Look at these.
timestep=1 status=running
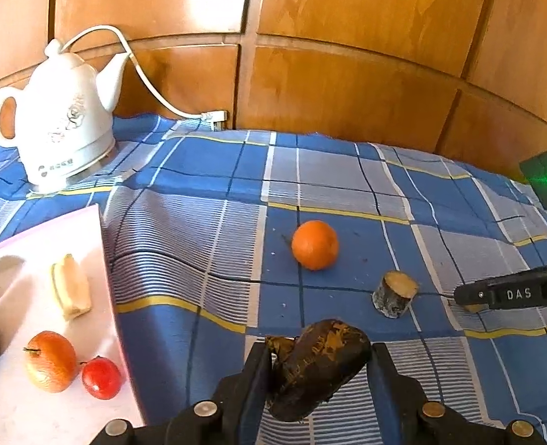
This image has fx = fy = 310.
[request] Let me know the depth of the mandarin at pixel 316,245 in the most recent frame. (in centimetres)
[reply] 25 cm
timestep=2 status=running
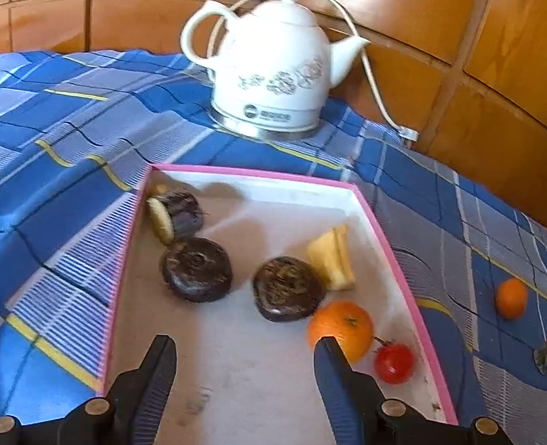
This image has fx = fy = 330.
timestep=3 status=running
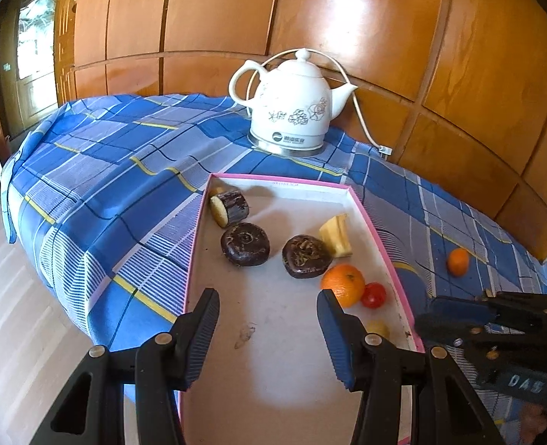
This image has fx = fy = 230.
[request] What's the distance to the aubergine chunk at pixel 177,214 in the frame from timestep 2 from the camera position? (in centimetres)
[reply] 22 cm
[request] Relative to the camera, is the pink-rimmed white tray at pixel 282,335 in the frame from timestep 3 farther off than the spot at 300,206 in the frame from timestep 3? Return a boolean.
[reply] False
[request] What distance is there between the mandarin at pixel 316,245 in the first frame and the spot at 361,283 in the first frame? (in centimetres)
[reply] 6 cm
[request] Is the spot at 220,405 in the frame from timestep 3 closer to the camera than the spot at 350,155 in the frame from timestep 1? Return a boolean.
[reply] True
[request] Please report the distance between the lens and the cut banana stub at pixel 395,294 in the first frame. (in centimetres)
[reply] 22 cm
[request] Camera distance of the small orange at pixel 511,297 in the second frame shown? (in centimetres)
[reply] 26 cm
